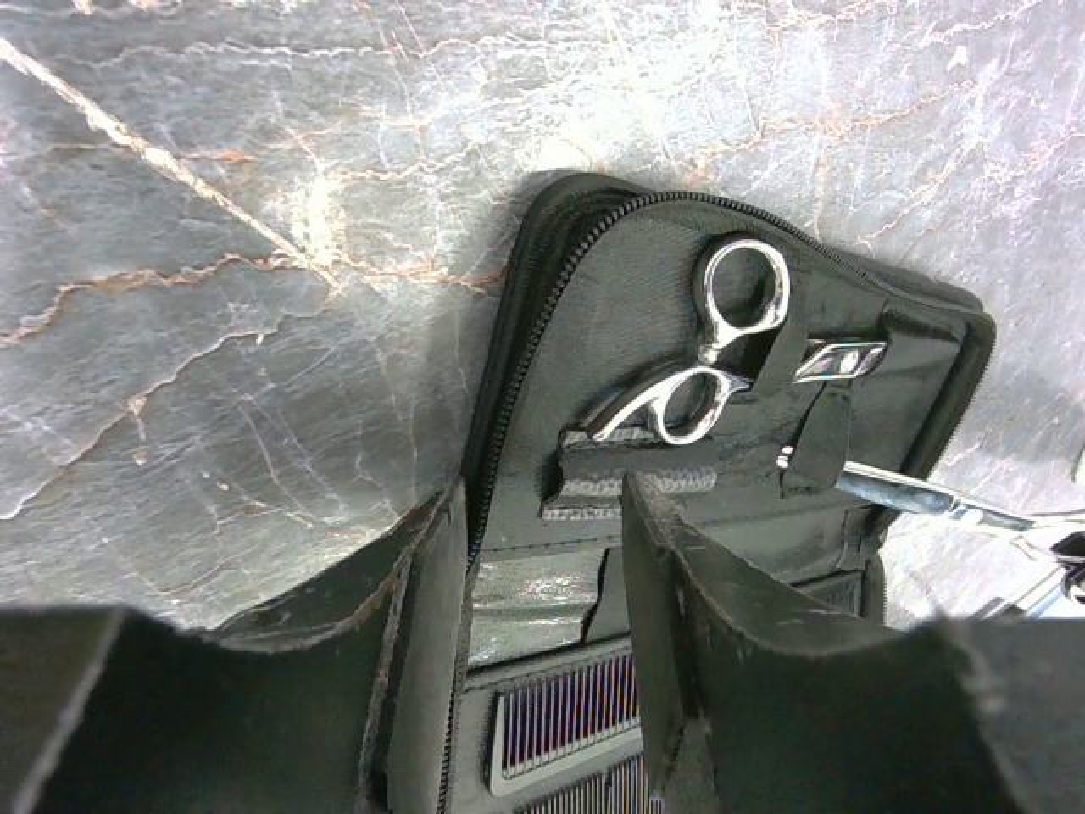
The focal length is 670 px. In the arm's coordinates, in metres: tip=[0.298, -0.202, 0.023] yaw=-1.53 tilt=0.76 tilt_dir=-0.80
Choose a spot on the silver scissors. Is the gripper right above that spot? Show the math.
Silver scissors: at (662, 385)
Spot straight below the gripper: (521, 475)
Error right in the image ≈ 0.038 m
Error up in the image ≈ 0.016 m
Image right, in the arm's axes = (cos(yaw), sin(yaw)) = (cos(-1.53), sin(-1.53)) = (0.041, -0.999)
Image up, in the arm's axes = (-sin(yaw), cos(yaw)) = (0.999, 0.041)
Move = error right · image right + error up · image up = 0.038 · (0.041, -0.999) + 0.016 · (0.999, 0.041) = (0.018, -0.037) m
New position = tip + move = (0.298, -0.202) + (0.018, -0.037) = (0.316, -0.239) m
Distance to move = √(0.018² + (-0.037)²) = 0.041 m
Lined up (within 0.02 m)? 0.041 ≥ 0.02, so no
